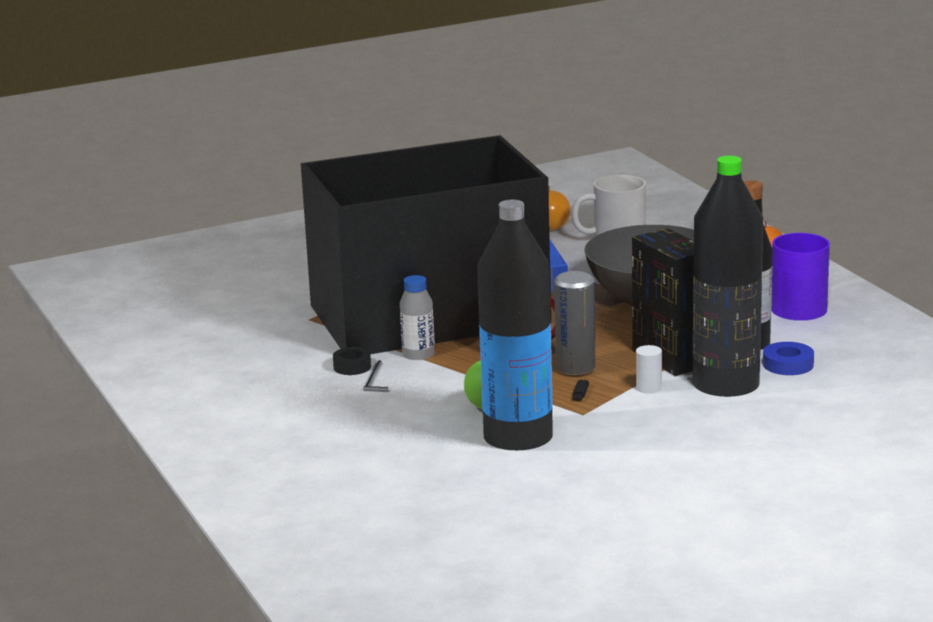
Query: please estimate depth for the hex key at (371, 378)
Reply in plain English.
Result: 2.80 m, roughly.
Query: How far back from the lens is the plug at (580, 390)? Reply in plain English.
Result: The camera is 2.74 m from the plug at (580, 390).
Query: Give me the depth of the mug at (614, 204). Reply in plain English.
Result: 3.18 m or so.
